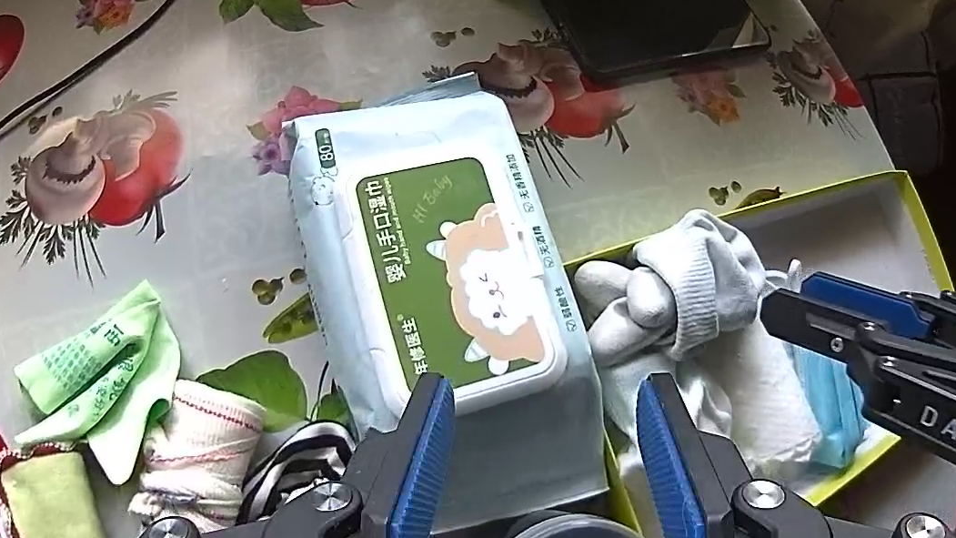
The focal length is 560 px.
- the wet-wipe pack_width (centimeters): 9
